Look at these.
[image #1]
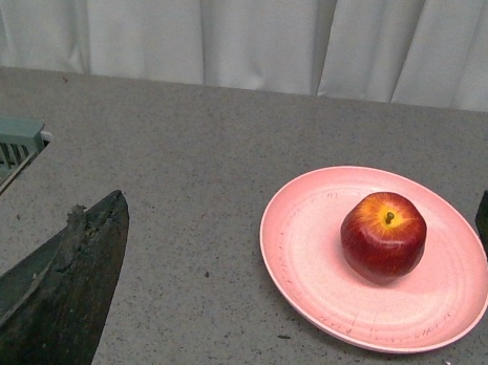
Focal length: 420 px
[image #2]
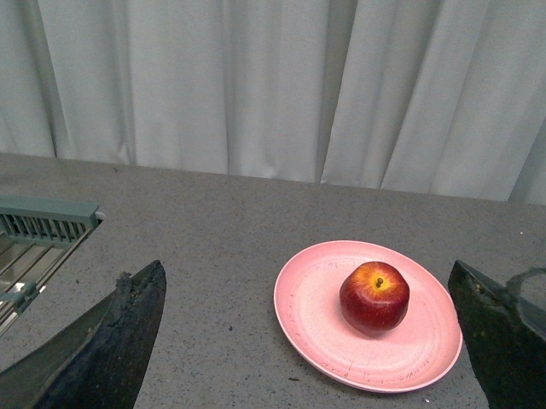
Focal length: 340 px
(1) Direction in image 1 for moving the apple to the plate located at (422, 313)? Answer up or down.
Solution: down
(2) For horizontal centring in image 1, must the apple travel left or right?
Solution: left
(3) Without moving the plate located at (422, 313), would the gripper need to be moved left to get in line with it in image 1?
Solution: no
